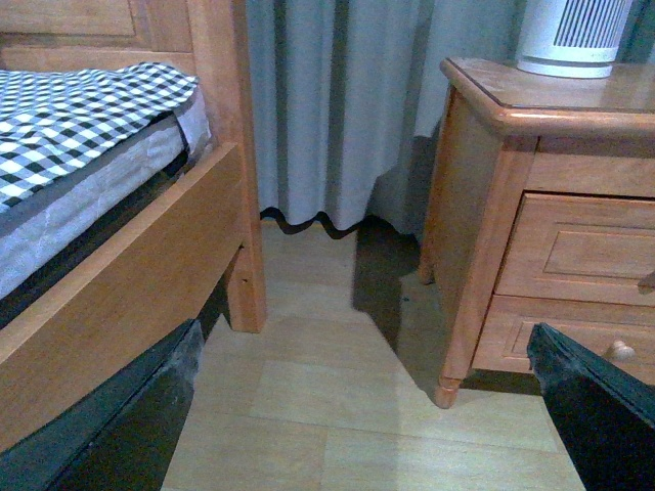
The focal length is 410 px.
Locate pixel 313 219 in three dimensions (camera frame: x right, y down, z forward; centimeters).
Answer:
(-4.1, -9.8, 124.9)

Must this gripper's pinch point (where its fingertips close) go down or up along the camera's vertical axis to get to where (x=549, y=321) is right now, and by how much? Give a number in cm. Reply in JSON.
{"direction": "down", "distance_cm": 7.5}

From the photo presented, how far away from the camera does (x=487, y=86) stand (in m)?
0.50

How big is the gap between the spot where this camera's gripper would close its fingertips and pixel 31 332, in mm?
251

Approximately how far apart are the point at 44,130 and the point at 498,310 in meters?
0.55

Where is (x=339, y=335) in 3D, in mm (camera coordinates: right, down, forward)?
(25, 169, 828)

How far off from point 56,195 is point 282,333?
1.884ft

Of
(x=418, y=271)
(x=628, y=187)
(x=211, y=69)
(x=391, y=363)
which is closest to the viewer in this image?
(x=628, y=187)

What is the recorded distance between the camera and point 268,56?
92.7cm

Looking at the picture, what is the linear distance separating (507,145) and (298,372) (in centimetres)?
51.7

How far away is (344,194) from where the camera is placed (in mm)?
1066

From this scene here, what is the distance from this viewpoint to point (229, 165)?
576mm

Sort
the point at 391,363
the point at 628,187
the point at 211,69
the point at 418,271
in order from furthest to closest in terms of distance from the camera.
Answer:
the point at 418,271 > the point at 391,363 > the point at 211,69 > the point at 628,187

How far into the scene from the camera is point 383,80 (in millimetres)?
927

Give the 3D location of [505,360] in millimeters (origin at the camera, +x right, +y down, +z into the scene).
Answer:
(268, 165, 613)

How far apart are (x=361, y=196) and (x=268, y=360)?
1.710ft

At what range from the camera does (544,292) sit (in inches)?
20.75

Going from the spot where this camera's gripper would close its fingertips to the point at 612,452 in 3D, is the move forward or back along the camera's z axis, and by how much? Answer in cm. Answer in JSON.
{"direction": "back", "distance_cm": 2.6}

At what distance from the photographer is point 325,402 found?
0.69 meters

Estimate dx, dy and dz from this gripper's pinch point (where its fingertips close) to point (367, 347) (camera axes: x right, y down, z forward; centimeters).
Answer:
(7.1, 16.6, 69.6)

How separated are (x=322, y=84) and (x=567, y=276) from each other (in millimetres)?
687

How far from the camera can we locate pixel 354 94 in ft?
3.04

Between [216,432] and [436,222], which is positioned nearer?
[216,432]

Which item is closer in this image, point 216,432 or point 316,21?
point 216,432

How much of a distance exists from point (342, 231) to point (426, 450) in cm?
69.1

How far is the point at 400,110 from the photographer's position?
38.65 inches

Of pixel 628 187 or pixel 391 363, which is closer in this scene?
pixel 628 187
